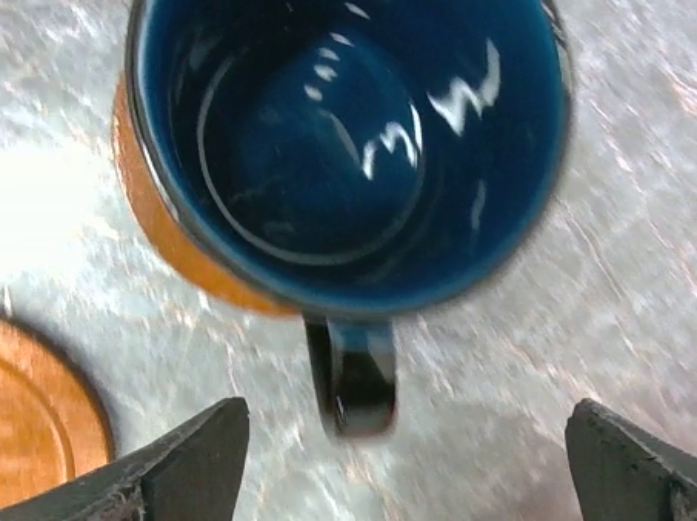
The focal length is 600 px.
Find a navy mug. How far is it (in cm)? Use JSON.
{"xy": [350, 131], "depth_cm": 19.4}
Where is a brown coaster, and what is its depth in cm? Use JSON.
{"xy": [14, 424], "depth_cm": 18.4}
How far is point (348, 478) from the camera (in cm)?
23.0
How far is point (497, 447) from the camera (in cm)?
24.8
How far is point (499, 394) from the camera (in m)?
0.244
